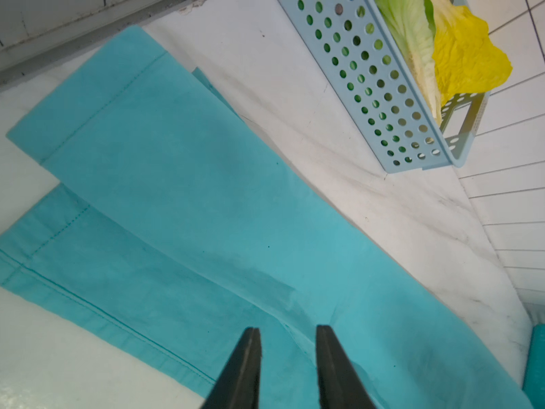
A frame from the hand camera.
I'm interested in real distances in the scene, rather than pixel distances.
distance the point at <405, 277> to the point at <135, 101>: 0.335 meters
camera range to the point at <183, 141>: 0.169 meters
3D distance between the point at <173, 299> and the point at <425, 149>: 0.277 meters
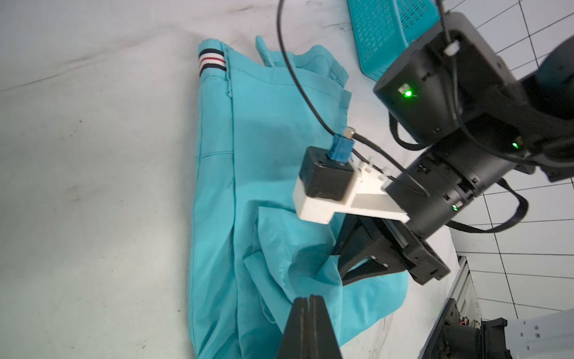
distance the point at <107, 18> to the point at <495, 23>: 0.787 meters
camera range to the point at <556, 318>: 0.284 meters
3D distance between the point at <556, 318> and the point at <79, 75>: 0.623 meters
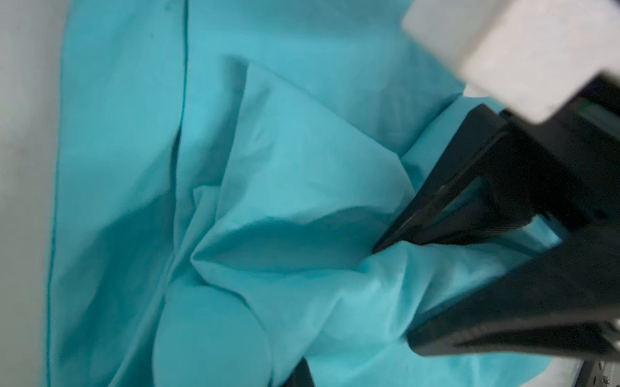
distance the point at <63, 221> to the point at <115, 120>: 0.034 meters
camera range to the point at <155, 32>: 0.100 meters
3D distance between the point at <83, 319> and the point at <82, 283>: 0.011 meters
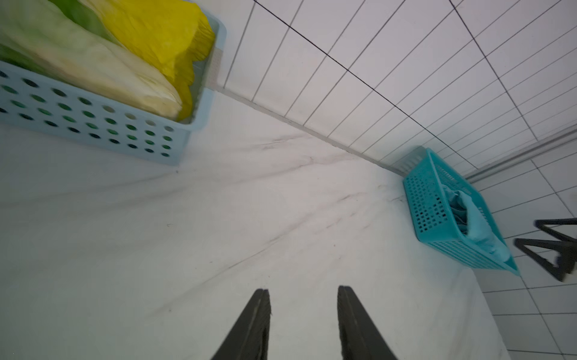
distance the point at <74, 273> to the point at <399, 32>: 0.490 meters
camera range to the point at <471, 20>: 0.322 meters
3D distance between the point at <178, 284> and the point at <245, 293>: 0.072 meters
